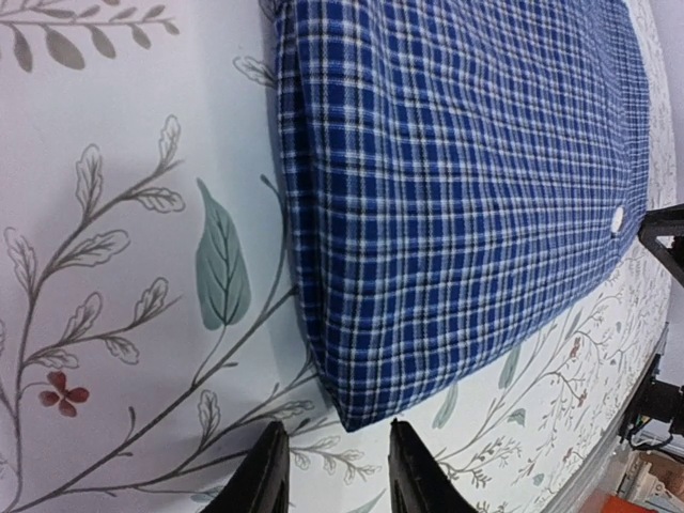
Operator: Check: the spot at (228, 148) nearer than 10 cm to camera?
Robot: Yes.
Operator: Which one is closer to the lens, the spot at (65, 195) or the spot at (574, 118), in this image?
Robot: The spot at (65, 195).
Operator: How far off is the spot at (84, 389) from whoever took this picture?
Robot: 6.8 cm.
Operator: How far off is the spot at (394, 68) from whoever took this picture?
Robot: 7.9 cm.
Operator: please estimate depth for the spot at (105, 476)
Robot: 7.0 cm.
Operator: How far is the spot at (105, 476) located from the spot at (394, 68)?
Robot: 12.8 cm.
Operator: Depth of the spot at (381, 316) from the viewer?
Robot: 8.7 cm.
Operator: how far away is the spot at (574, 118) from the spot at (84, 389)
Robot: 18.7 cm.
